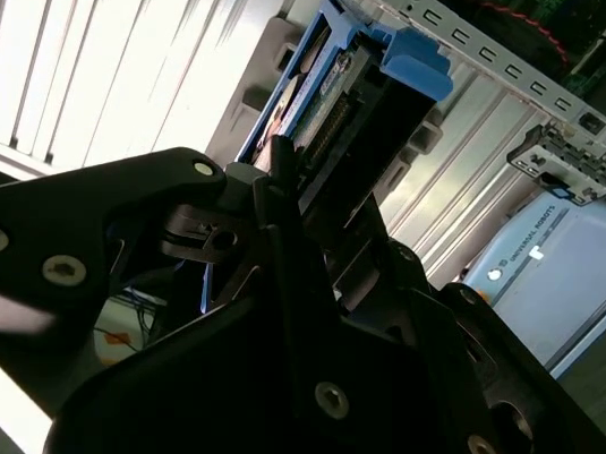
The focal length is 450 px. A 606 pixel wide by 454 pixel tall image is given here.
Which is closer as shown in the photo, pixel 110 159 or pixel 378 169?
pixel 378 169

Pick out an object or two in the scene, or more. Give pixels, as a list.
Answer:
- disk [368,66]

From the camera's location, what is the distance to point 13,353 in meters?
0.07

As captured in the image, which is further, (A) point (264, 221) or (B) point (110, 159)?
(B) point (110, 159)

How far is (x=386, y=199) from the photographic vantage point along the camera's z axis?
53.3 cm

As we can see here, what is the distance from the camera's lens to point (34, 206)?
0.08 metres

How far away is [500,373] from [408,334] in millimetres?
30

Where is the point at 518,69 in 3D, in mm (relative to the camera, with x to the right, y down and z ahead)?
(137, -101, 288)

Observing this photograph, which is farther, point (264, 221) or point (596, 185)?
point (596, 185)

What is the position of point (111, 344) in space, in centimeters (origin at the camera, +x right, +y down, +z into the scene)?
(-68.8, 42.4, 158.4)

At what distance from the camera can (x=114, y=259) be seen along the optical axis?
0.306 feet

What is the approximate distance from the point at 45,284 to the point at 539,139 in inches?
14.83

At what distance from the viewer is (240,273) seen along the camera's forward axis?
0.10m

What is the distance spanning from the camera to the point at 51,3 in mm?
407

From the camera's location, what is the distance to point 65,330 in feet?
0.22

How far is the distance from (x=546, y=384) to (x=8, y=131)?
1.800ft

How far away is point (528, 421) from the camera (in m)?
0.10
